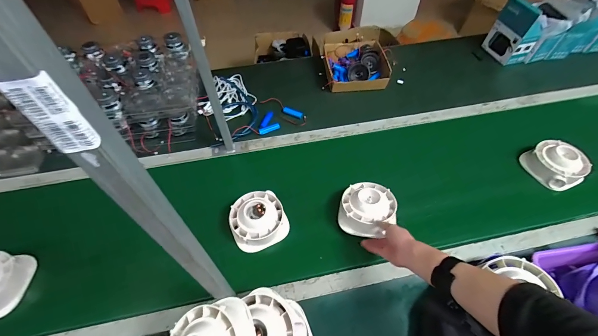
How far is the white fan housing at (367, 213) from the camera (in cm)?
66.8
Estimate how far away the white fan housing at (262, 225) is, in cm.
67.4
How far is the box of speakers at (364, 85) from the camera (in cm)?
103.3
